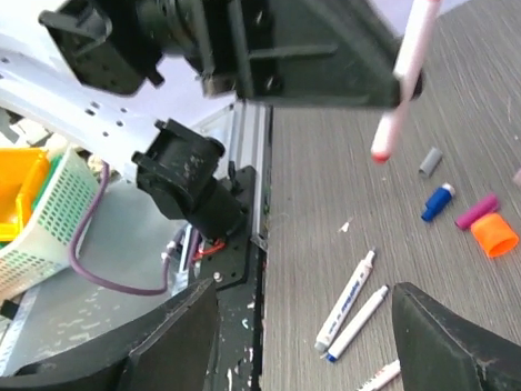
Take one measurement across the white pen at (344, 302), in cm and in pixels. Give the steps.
Physical span ≈ 10.9 cm
Edge pixels: (318, 350), (374, 250)
Span in pixels = sqrt((374 - 318)^2 + (350 - 250)^2) = 115 px
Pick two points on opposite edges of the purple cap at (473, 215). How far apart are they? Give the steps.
Physical span ≈ 4.1 cm
Edge pixels: (458, 227), (497, 198)
Span in pixels = sqrt((497 - 458)^2 + (227 - 198)^2) = 49 px
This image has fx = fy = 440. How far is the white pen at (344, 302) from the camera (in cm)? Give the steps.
Distance from the camera = focal length * physical span / span in pixels = 440 * 10.9 / 115 = 41.7 cm
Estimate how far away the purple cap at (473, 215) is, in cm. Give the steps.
Distance from the camera = focal length * physical span / span in pixels = 440 * 4.1 / 49 = 36.8 cm
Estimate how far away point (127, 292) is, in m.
0.582
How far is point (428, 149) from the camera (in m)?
0.471
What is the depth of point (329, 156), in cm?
55.5
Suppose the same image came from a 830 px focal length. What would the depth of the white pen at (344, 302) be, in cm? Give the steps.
Distance from the camera = focal length * physical span / span in pixels = 830 * 10.9 / 115 = 78.7 cm
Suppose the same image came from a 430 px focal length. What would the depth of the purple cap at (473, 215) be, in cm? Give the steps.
Distance from the camera = focal length * physical span / span in pixels = 430 * 4.1 / 49 = 36.0 cm
